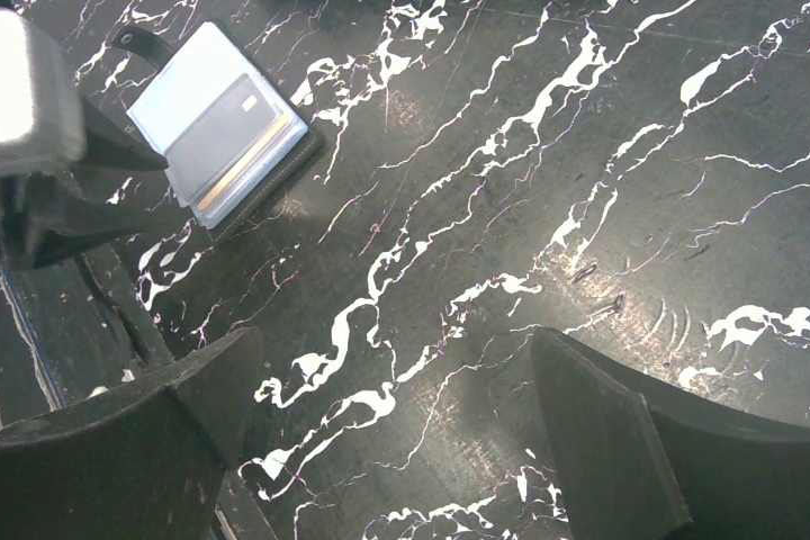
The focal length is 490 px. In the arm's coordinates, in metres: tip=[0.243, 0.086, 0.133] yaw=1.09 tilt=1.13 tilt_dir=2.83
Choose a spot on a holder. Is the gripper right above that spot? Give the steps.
Holder: pixel (222, 128)
Spot straight below the gripper: (469, 358)
Error right in the picture ≈ -0.161 m
Error up in the picture ≈ 0.157 m
Picture right, in the arm's axes = (cos(yaw), sin(yaw)) = (cos(1.09), sin(1.09)) = (0.462, 0.887)
Picture up, in the arm's axes = (-sin(yaw), cos(yaw)) = (-0.887, 0.462)
Move = error right · picture right + error up · picture up = -0.161 · (0.462, 0.887) + 0.157 · (-0.887, 0.462) = (-0.214, -0.070) m
Goal = tip + move = (0.243, 0.086) + (-0.214, -0.070) = (0.029, 0.016) m
Length of the move = √((-0.214)² + (-0.070)²) = 0.225 m
Lined up (within 0.02 m)? 0.225 ≥ 0.02, so no
